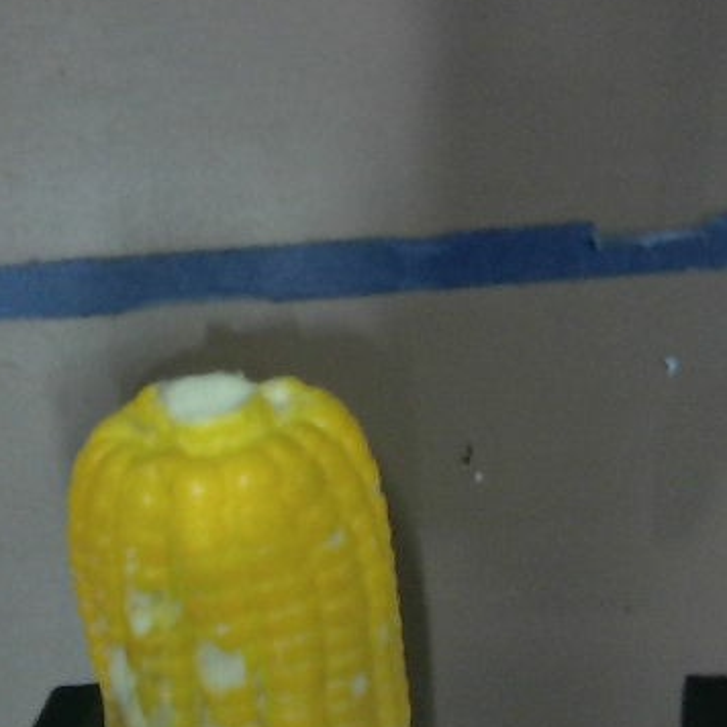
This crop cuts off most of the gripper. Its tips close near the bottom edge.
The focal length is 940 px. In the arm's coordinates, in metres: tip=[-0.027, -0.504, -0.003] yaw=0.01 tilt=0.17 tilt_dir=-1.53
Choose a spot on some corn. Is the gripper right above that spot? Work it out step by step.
Corn: at (231, 544)
Where the gripper would land: (385, 703)
Gap right in the picture ≈ -0.024 m
Gap up in the picture ≈ 0.036 m
Picture right, in the arm's axes = (cos(yaw), sin(yaw)) = (cos(0.01), sin(0.01)) = (1.000, 0.010)
Picture up, in the arm's axes = (-sin(yaw), cos(yaw)) = (-0.010, 1.000)
Move = gap right × picture right + gap up × picture up = -0.024 × (1.000, 0.010) + 0.036 × (-0.010, 1.000) = (-0.024, 0.036) m
New position = tip + move = (-0.027, -0.504) + (-0.024, 0.036) = (-0.051, -0.468) m
Length of the move = √((-0.024)² + 0.036²) = 0.043 m
Lined up (within 0.02 m)? 0.043 ≥ 0.02, so no
